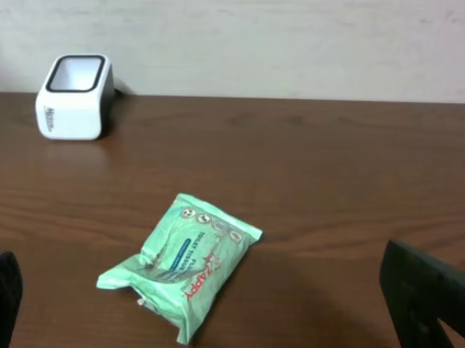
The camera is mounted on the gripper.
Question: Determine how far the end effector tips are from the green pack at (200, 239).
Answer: 7.7 inches

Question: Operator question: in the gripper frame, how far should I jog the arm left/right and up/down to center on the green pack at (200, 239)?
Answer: right 0.2 inches and down 4.5 inches

